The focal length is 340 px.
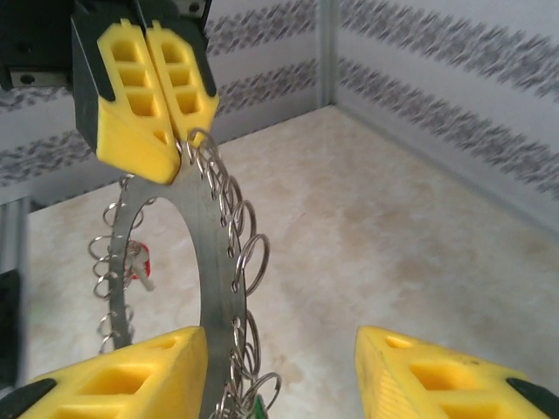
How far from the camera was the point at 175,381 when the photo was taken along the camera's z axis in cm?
6.9

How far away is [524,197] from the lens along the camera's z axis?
0.550m

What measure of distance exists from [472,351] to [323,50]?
2.336 feet

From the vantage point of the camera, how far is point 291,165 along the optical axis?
69.5 centimetres

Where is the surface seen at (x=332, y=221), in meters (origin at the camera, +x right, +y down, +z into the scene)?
(0.087, 0.013, 0.570)

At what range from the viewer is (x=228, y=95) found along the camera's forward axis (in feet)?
2.593

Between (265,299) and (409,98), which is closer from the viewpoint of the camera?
(265,299)

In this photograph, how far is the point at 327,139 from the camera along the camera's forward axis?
756 millimetres

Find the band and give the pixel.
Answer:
[215,262]

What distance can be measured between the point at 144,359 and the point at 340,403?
35.5 cm

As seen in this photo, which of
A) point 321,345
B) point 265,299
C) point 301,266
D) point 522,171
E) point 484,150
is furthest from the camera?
point 484,150

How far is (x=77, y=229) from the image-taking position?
0.610 m

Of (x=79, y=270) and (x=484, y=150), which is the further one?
(x=484, y=150)

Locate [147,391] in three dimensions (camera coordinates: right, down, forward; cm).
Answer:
(-2.4, 3.2, 6.0)

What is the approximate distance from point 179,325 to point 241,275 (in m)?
0.386

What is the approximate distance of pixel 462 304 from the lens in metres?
0.439

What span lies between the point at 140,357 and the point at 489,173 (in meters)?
0.660

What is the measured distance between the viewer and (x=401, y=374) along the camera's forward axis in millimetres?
65
